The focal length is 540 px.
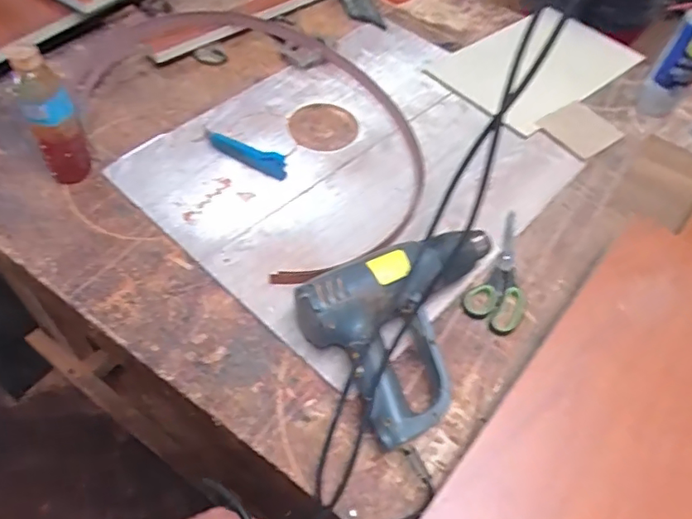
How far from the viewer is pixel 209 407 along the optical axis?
0.574 meters

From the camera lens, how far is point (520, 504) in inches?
18.86

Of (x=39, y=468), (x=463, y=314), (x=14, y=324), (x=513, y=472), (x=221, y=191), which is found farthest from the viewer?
(x=39, y=468)

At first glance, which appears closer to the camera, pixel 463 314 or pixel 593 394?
pixel 593 394

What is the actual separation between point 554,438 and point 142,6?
3.286 ft

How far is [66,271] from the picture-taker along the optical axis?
0.668 meters

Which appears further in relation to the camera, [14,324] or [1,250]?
[14,324]

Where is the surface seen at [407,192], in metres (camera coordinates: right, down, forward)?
(0.085, -0.092, 0.752)

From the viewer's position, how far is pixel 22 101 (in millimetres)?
661

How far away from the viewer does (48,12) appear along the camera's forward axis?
1.035 metres

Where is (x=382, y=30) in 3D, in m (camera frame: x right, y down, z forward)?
(0.066, -0.425, 1.015)

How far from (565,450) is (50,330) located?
3.738 feet

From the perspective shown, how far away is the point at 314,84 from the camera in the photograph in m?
0.900

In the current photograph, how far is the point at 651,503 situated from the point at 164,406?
3.539 feet

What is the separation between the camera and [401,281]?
1.916 ft

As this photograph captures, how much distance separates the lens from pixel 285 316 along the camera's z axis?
0.638m

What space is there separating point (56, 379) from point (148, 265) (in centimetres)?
96.5

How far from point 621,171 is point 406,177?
0.336 m

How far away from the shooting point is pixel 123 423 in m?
1.292

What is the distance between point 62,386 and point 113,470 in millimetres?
293

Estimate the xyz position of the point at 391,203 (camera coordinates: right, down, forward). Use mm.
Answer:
(61, -76, 737)

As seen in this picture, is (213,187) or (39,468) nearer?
(213,187)

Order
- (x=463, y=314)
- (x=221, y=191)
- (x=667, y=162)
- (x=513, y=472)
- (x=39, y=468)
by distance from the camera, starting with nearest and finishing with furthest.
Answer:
1. (x=513, y=472)
2. (x=463, y=314)
3. (x=221, y=191)
4. (x=667, y=162)
5. (x=39, y=468)
